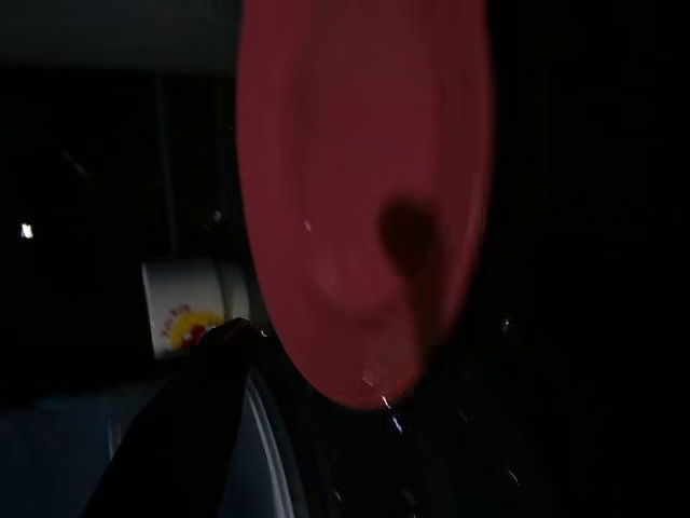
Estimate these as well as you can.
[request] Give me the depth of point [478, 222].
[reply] 96 millimetres.
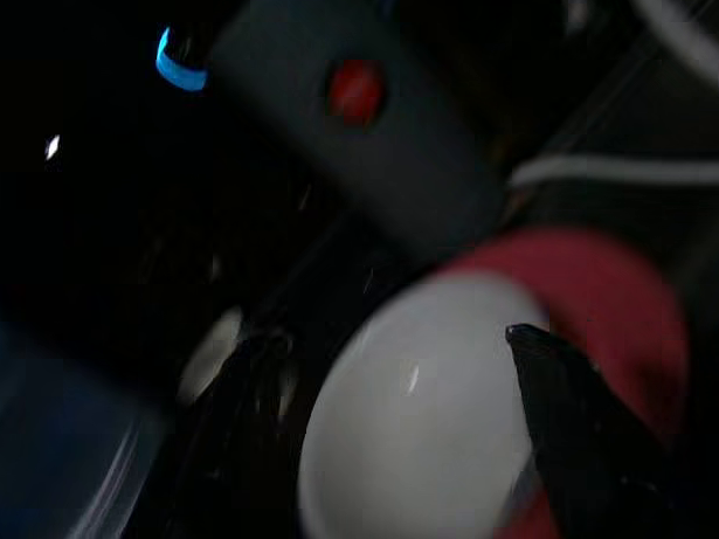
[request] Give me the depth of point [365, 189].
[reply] 356 millimetres.
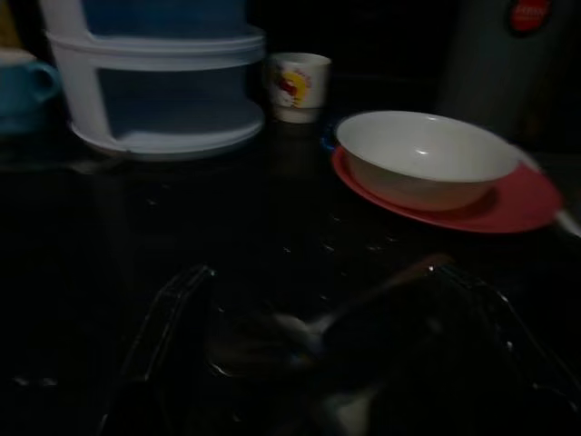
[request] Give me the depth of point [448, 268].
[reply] 99 millimetres.
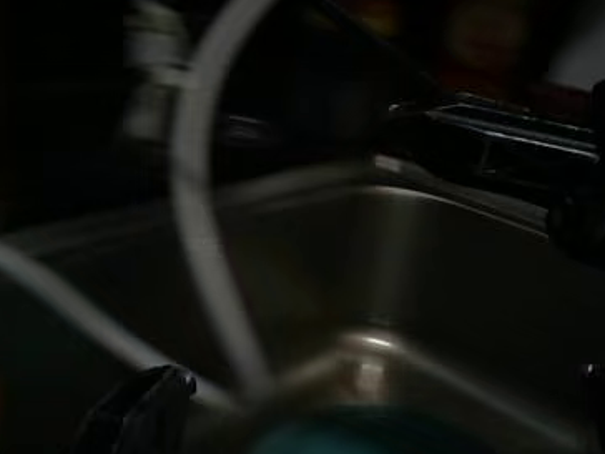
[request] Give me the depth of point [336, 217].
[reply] 602 millimetres.
